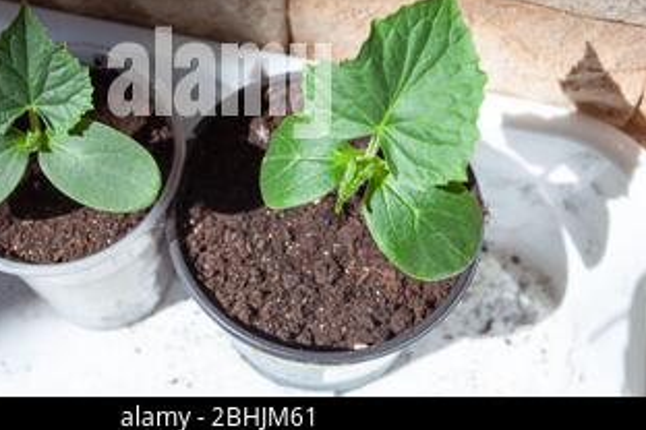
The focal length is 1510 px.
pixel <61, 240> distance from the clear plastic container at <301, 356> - 3.4 in
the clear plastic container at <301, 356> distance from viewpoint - 18.2 in
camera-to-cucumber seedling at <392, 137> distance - 17.1 in
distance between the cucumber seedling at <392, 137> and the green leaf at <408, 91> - 0.6 in
